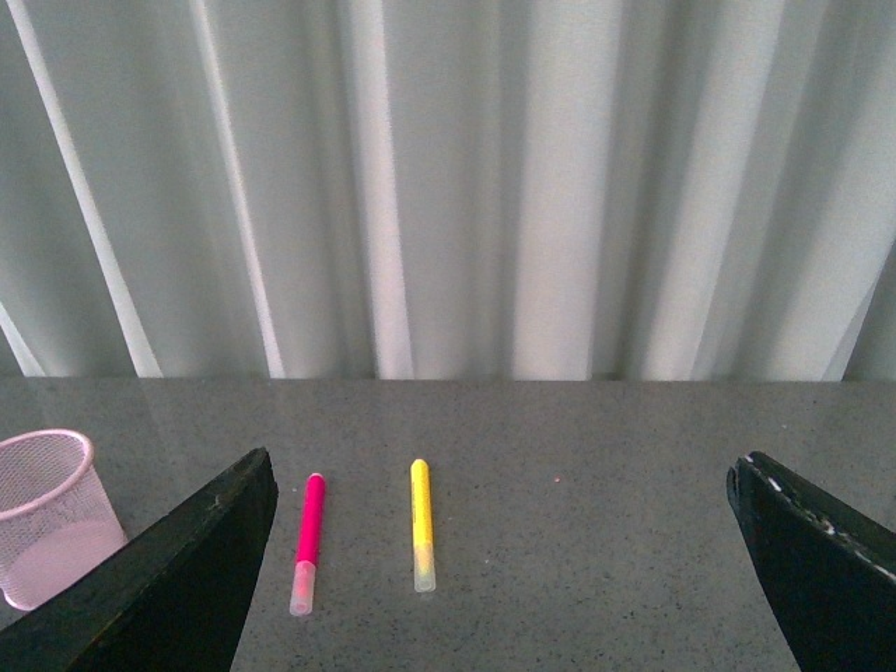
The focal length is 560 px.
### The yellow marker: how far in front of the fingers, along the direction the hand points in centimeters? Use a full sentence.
The gripper's remaining advance to be level with the yellow marker is 25.5 cm.

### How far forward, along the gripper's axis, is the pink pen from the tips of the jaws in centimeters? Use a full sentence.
The fingertips would draw level with the pink pen after a forward move of 25.0 cm.

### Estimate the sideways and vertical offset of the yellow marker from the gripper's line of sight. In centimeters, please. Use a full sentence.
Relative to where the gripper currently aims, the yellow marker lies 3.1 cm to the left and 28.3 cm down.

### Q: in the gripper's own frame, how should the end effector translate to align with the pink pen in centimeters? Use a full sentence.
In its own frame, the gripper should go toward the pink pen by 12.1 cm to the left and 28.2 cm down.

